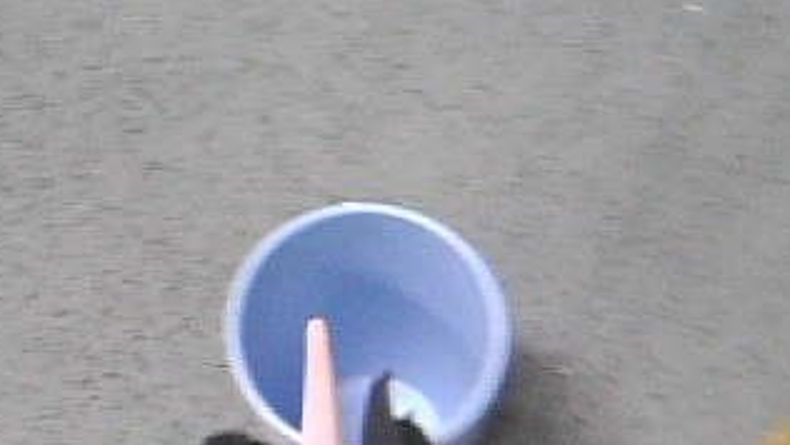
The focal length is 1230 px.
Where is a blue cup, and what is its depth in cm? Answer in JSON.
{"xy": [406, 291], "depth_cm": 39.4}
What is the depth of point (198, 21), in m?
0.543
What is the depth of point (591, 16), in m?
0.530
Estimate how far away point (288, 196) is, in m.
0.495
